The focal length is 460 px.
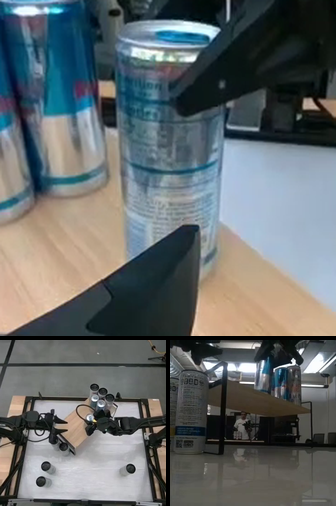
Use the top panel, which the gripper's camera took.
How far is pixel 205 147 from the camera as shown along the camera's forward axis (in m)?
0.22

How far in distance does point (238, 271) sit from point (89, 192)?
0.13 m

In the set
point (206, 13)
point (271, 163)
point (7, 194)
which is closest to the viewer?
point (206, 13)

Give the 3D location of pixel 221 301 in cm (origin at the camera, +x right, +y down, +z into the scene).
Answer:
(3.0, 7.4, 25.7)

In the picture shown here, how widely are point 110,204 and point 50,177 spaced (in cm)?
4.4

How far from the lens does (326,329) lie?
234mm

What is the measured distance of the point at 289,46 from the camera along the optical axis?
196 mm

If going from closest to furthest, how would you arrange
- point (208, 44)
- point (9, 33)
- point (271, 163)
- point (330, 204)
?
1. point (208, 44)
2. point (9, 33)
3. point (330, 204)
4. point (271, 163)

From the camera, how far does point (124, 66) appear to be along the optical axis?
0.661 ft

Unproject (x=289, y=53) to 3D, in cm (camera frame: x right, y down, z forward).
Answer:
(5.4, -5.1, 19.7)

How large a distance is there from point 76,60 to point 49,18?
0.03 metres

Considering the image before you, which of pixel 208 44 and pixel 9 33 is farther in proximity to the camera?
pixel 9 33

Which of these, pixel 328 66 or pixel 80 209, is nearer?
pixel 328 66

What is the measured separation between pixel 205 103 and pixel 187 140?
23 mm

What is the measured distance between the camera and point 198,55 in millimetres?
191

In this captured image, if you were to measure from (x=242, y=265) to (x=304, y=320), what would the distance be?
5.2cm

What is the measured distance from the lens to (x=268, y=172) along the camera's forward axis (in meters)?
0.62

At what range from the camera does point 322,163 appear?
24.82 inches

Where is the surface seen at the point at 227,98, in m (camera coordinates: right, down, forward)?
(0.026, -0.029, 0.195)

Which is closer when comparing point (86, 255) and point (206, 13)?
point (206, 13)

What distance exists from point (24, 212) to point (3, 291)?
6.5 cm

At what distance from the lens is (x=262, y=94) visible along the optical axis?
2.534 ft

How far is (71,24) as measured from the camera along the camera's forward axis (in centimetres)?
27.9
